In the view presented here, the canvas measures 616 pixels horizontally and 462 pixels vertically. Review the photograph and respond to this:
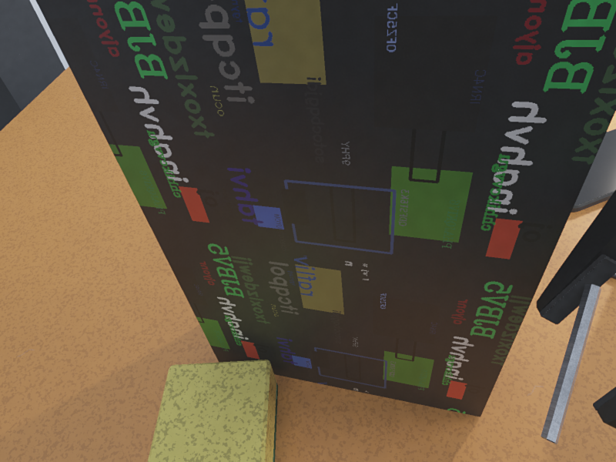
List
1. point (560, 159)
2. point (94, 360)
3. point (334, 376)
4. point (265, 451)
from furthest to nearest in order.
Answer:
point (94, 360)
point (334, 376)
point (265, 451)
point (560, 159)

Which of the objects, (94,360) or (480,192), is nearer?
(480,192)

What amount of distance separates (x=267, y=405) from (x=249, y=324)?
0.048 m

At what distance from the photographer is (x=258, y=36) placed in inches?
5.29

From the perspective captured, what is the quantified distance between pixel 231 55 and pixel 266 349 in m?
0.196

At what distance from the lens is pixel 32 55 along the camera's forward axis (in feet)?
3.267

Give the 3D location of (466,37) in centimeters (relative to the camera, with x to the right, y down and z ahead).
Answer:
(4.2, -5.2, 11.9)

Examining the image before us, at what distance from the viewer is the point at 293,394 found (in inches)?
11.77

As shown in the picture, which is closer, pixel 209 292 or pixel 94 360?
pixel 209 292

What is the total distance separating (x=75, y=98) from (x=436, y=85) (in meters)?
0.646

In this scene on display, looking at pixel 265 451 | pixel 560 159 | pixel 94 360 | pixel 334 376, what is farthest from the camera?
pixel 94 360

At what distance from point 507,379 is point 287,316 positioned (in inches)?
6.17

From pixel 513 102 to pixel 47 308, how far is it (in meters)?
0.384

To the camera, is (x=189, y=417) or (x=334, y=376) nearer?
(x=189, y=417)

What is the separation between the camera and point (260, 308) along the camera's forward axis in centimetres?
25.0

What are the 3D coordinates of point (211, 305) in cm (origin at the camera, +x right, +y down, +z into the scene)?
(-5.7, 4.4, 26.2)

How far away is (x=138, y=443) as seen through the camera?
287 mm

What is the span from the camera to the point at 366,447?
0.889ft

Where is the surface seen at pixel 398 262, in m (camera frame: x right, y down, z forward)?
(0.039, 0.013, 0.192)

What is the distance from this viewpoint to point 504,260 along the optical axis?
0.574ft

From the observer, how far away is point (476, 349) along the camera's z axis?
224 mm

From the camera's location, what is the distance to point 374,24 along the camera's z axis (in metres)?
0.123

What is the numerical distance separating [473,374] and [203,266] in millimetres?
157
